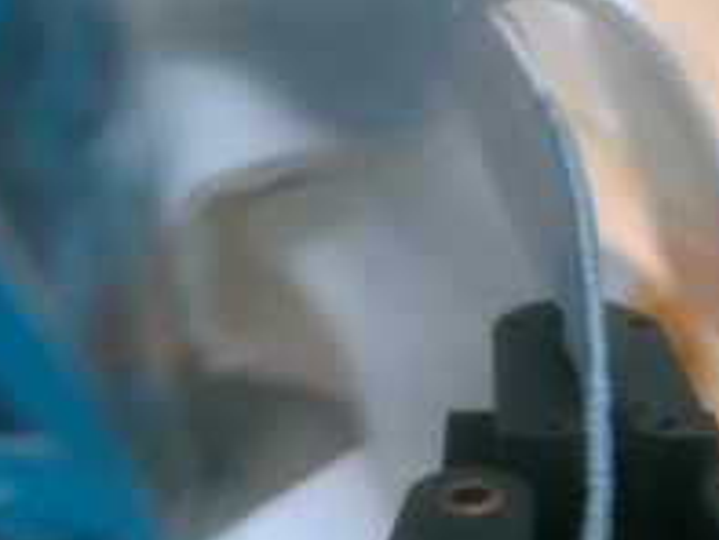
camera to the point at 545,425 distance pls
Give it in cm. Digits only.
7.9
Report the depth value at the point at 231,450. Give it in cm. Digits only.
21.3
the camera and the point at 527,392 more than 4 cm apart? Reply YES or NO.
YES
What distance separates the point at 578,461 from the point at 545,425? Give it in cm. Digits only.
0.5
